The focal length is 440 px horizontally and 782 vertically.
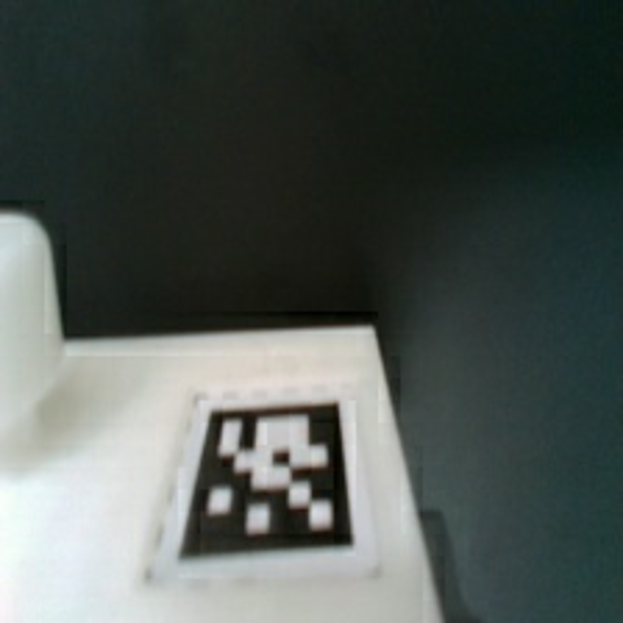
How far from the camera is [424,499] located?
4.20 inches

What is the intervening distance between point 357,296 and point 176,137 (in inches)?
1.64

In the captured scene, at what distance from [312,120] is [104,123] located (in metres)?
0.041

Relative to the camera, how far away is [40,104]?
0.085m

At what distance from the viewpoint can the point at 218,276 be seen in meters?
0.094

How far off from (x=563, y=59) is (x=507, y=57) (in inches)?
0.46

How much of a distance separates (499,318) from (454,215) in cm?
1.8

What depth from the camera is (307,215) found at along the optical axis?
92 millimetres

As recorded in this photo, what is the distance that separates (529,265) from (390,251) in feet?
0.102

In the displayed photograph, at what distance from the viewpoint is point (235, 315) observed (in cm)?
9.5

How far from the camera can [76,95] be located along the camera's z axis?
0.279 feet

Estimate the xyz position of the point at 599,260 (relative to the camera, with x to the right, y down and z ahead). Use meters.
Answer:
(0.063, -0.006, 0.098)

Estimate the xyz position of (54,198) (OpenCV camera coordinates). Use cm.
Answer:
(-5.3, -1.2, 8.9)

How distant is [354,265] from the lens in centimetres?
9.5

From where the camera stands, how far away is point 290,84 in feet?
0.285

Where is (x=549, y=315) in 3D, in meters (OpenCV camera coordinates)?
(0.053, 0.001, 0.100)

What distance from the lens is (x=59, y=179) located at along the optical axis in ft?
0.288

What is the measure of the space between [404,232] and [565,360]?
1.69 inches
